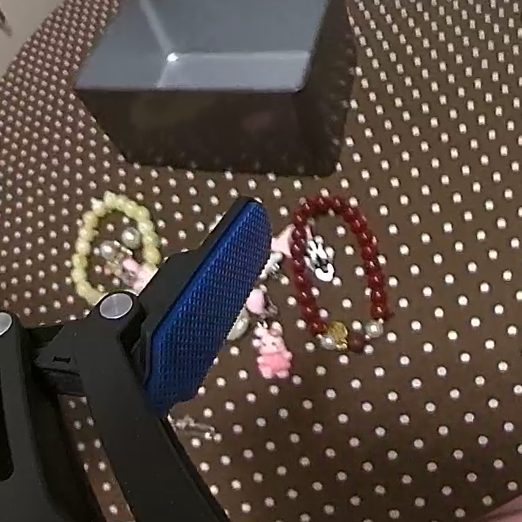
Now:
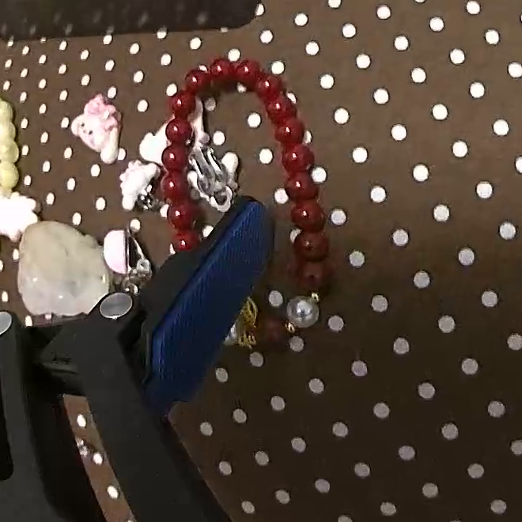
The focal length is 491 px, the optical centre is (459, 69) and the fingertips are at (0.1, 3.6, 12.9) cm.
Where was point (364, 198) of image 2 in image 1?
[408, 272]
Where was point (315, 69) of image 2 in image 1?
[377, 203]
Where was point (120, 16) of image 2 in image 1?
[238, 160]
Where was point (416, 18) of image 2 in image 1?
[435, 176]
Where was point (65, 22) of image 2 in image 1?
[189, 158]
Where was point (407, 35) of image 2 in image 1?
[430, 186]
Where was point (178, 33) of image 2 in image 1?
[284, 177]
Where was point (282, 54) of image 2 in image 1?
[356, 194]
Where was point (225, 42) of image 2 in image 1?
[318, 185]
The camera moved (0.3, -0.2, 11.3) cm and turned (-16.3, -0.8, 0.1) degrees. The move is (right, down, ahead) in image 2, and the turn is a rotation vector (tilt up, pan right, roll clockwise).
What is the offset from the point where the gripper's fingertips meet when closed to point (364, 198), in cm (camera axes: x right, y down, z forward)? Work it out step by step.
In image 1: (408, 272)
Lens distortion: too large to triangulate
Depth by eye ≈ 11.9 cm
Right of the camera ≈ -2.4 cm
Down from the camera ≈ 3.3 cm
Offset = (right, down, depth) - fingertips = (-2.4, 3.3, 11.9) - (0.1, 3.6, 12.9) = (-2.5, -0.3, -1.0) cm
Between the fingers? maybe
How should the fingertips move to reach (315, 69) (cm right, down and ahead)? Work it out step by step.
In image 1: (377, 203)
Lens distortion: small
Without the rotation = (377, 203) rotated by (16.3, 0.8, -0.1) degrees = (387, 60)
Shift in x = 387 - 315 = 72 px
Pixels from centre = 387 - 459 = -72 px
Depth = (focal length * move right - pixels from centre * move ahead) / shift = (491 * 0.3 - (-72) * 11.3) / 72 = (147.3 - (-813.6)) / 72 = 960.9 / 72 = 13.3 cm
Right of the camera = (x - centre x) * depth / focal length = (315 - 459) * 13.3 / 491 = -3.9 cm
Down from the camera = (y - centre y) * depth / focal length = (69 - 69) * 13.3 / 491 = 0.0 cm
Offset = (right, down, depth) - fingertips = (-3.9, 0.0, 13.3) - (0.1, 3.6, 12.9) = (-4.0, -3.6, 0.4) cm
Between the fingers? no
